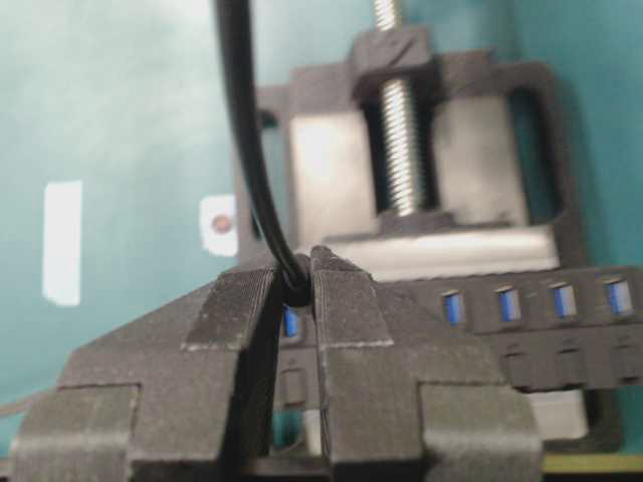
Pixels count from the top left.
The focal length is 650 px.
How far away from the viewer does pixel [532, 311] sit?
Approximately 0.247 m
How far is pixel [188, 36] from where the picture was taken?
Approximately 0.349 m
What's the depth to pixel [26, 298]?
Approximately 0.318 m
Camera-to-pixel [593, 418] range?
Approximately 0.282 m
